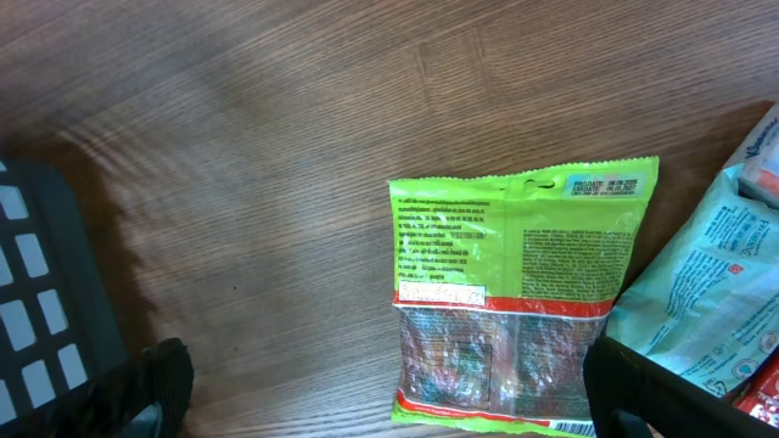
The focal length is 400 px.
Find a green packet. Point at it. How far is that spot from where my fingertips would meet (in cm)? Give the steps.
Where the fingertips would meet: at (386, 360), depth: about 9.5 cm
Green packet: at (515, 241), depth: about 21.8 cm
Forward = object depth - fingertip depth = 21.8 - 9.5 = 12.3 cm
Right of the fingertips: about 7.0 cm
Down from the fingertips: about -2.2 cm
Straight-line distance = sqrt(forward^2 + right^2 + down^2) = sqrt(12.3^2 + 7.0^2 + (-2.2)^2) = 14.3 cm
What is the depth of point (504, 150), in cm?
24.0
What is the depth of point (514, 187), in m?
0.217
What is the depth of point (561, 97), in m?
0.232
